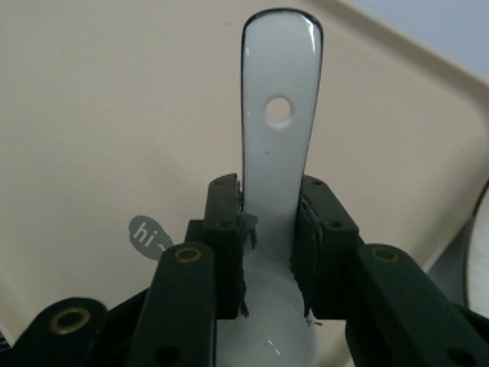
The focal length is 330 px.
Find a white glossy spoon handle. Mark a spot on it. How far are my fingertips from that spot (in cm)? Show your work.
Where the fingertips would meet: at (262, 202), depth ≈ 11.2 cm
White glossy spoon handle: at (283, 34), depth ≈ 7.7 cm
Ahead = object depth - fingertip depth = 7.7 - 11.2 = -3.5 cm
Right of the fingertips ≈ 0.2 cm
Down from the fingertips ≈ -4.1 cm
Straight-line distance = √(ahead² + right² + down²) = √((-3.5)² + 0.2² + (-4.1)²) = 5.4 cm
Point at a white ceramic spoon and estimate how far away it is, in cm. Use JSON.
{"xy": [278, 64], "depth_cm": 8.0}
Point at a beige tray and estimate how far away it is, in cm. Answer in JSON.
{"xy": [78, 127], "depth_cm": 21.4}
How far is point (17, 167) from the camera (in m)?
0.213
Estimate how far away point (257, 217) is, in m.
0.094
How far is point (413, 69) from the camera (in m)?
0.191
